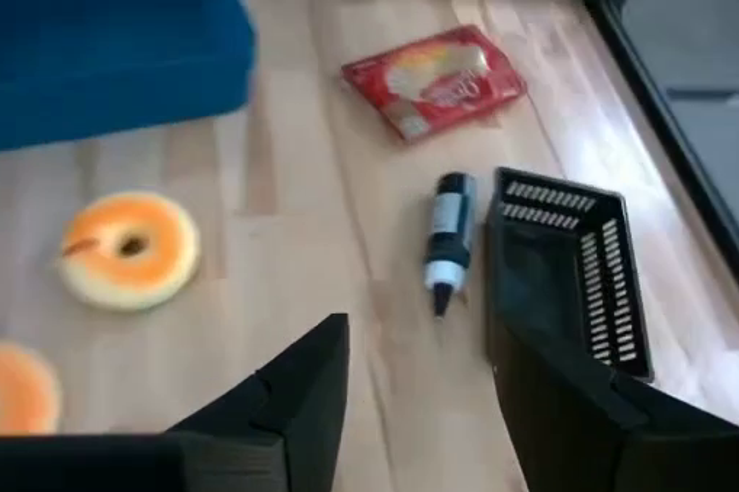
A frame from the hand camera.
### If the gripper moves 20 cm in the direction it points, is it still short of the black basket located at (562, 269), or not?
yes

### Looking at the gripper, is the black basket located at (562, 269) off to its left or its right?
right

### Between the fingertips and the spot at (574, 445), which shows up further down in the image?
the spot at (574, 445)

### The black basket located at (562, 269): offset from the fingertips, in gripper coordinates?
right by 13.9 cm; down by 9.3 cm; forward by 27.9 cm

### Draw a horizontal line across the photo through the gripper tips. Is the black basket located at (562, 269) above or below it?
above

